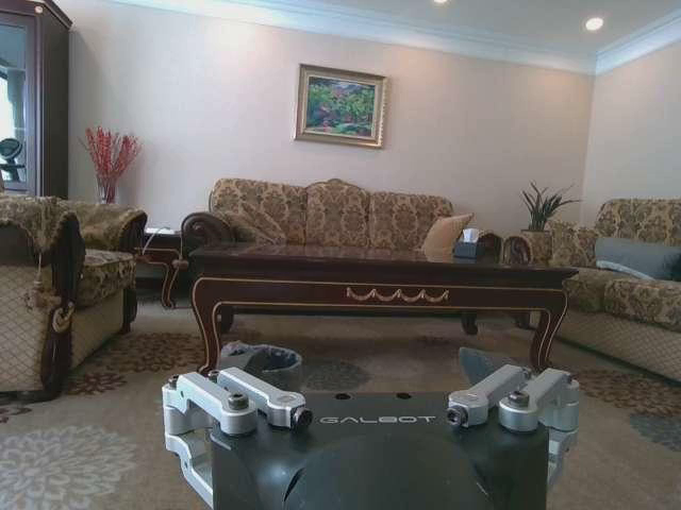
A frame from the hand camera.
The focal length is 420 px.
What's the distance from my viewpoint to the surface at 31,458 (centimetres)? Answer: In this image, the depth of the surface at 31,458 is roughly 107.9 centimetres.
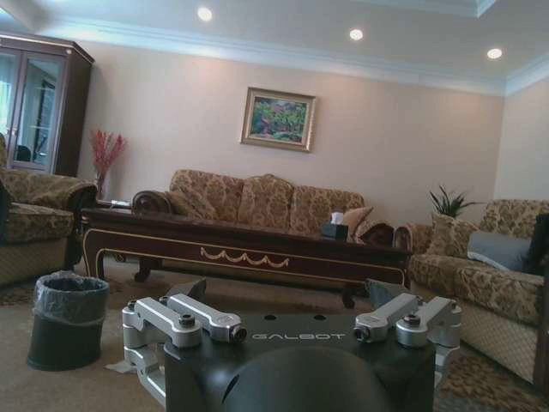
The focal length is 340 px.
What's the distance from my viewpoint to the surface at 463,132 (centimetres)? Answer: In this image, the depth of the surface at 463,132 is roughly 390.8 centimetres.
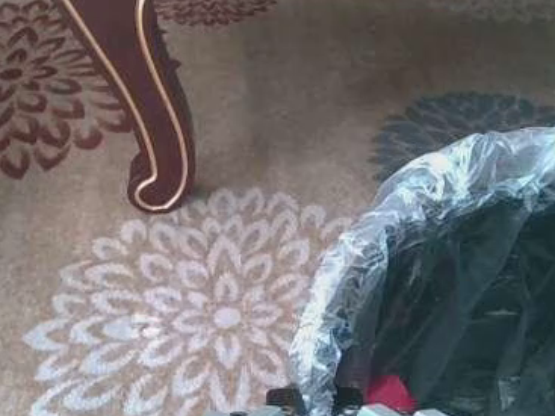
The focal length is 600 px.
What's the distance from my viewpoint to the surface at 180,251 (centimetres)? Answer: In this image, the depth of the surface at 180,251 is roughly 78.0 centimetres.
